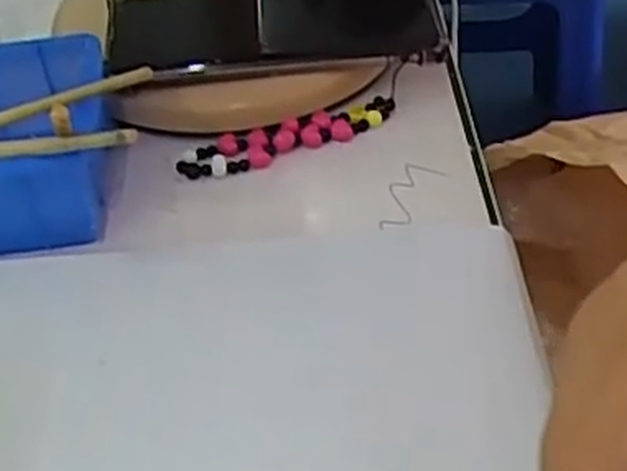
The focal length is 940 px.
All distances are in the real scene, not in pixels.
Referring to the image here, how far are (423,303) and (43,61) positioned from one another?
21.4 centimetres

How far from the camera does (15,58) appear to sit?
1.460ft

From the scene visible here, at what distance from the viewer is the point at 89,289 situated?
394 millimetres

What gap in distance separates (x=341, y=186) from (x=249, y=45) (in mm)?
138

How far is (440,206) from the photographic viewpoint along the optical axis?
0.415 m

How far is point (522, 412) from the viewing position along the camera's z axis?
33.3cm

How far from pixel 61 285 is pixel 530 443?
7.89 inches

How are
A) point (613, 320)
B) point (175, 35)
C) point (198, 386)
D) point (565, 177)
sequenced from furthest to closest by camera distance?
point (565, 177), point (175, 35), point (198, 386), point (613, 320)

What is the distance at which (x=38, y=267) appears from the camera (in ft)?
1.318

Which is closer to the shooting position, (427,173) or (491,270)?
(491,270)

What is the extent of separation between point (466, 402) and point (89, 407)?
0.457 ft

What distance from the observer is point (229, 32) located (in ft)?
1.720

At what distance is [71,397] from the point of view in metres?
0.356

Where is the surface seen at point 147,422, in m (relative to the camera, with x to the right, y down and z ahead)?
(-0.060, 0.068, 0.345)

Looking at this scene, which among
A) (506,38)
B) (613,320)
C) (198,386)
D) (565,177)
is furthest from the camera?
(506,38)

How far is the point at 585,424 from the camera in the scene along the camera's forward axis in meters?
0.166

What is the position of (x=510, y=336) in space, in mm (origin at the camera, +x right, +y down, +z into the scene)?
(76, 39, 360)

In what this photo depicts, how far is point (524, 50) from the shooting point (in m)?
1.588

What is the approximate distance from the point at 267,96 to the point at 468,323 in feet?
0.530

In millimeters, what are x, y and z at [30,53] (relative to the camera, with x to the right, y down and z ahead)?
(-132, -85, 445)

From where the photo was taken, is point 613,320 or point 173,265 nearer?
point 613,320

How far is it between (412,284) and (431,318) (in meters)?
0.019
